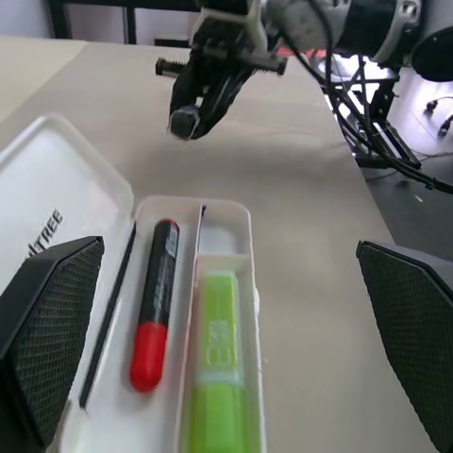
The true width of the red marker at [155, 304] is 1.7 centimetres.
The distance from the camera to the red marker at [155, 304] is 21.6 centimetres.
